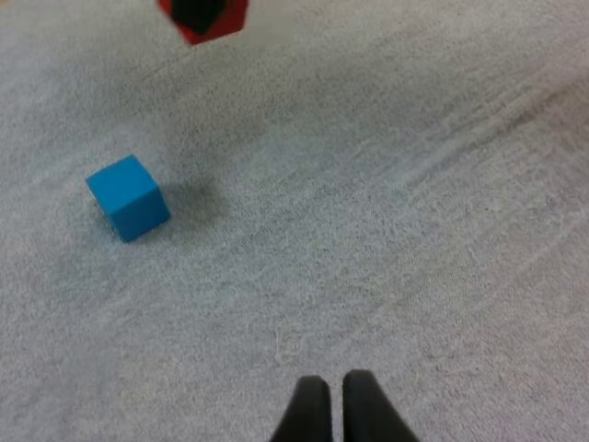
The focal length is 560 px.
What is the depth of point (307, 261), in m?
0.39
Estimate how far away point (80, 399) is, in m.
0.35
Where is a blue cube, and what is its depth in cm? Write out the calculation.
Location: (125, 191)
Endpoints: (110, 165), (149, 229)
Apparent size = √((149 − 110)² + (229 − 165)²) = 75 px
Real size ≈ 5.4 cm
Distance from the camera = focal length × real size / apparent size = 560 × 5.4 / 75 = 40.3 cm
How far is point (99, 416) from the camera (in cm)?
33.9
